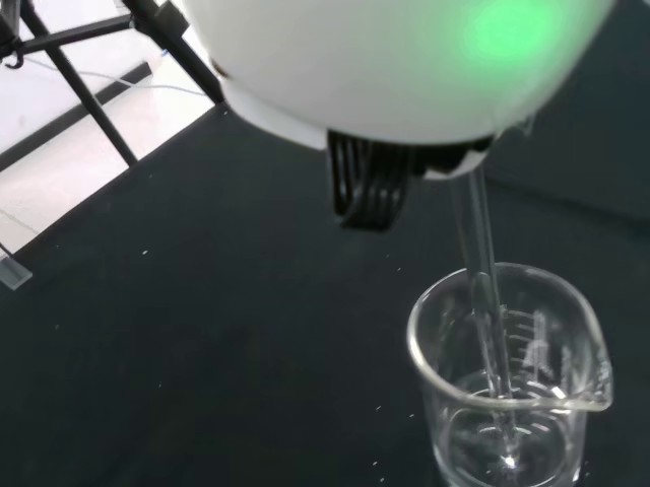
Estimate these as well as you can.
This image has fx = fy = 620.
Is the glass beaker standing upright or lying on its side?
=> Standing upright
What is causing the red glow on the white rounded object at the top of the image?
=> The glow is green, not red.
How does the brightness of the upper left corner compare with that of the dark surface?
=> The corner is much brighter.
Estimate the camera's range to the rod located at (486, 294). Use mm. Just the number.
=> 254
